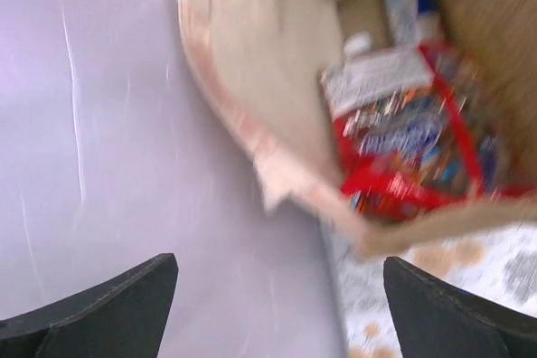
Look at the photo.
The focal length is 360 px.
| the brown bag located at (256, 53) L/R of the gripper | Left. |
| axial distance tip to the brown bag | 25 centimeters. |
